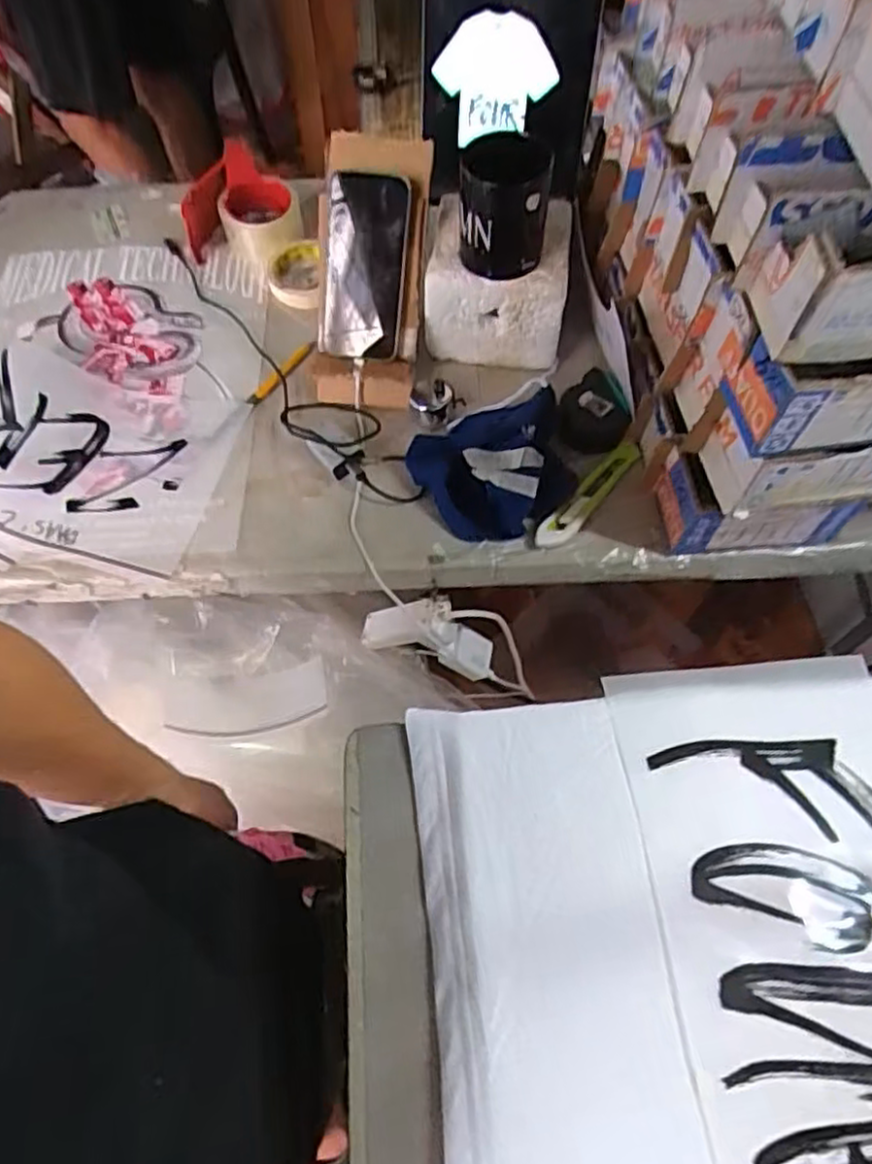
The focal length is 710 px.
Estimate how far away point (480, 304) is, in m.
0.699
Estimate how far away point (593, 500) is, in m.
0.675
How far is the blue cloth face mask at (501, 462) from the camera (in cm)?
68.1
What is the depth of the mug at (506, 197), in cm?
65.9
